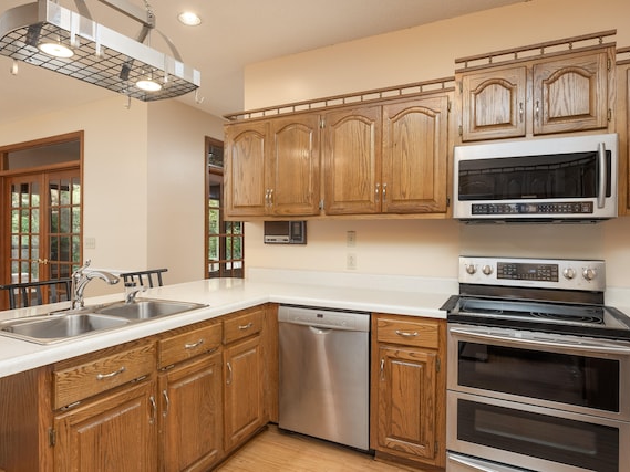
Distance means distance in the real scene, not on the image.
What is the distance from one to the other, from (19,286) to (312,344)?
1.68m

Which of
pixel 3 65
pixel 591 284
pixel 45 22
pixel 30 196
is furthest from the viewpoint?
pixel 30 196

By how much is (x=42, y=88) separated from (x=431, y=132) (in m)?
3.84

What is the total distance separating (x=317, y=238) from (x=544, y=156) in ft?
5.33

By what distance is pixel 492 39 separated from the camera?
95.5 inches

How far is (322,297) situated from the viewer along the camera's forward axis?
2.36m

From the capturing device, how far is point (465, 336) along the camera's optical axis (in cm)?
191

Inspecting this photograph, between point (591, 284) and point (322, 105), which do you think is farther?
point (322, 105)

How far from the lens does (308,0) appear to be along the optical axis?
91.7 inches

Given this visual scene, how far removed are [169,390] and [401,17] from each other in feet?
8.52

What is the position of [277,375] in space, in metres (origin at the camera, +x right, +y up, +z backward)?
(-0.24, -0.90, -2.46)

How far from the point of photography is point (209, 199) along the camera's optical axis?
15.7 feet

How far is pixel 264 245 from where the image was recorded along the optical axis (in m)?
3.23

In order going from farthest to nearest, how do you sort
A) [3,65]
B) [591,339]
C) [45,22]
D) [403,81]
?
[3,65]
[403,81]
[591,339]
[45,22]

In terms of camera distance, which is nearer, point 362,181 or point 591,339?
point 591,339

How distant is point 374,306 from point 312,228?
3.47ft

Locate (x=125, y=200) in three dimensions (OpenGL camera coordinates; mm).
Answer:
(-1959, 366, -3964)

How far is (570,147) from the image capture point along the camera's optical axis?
1.89 metres

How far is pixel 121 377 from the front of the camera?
1.55 meters

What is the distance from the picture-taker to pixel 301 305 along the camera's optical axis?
7.73 ft

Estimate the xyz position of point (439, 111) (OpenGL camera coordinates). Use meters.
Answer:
(0.73, 0.74, -2.24)

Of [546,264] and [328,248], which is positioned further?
[328,248]

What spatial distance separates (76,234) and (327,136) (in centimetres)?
355
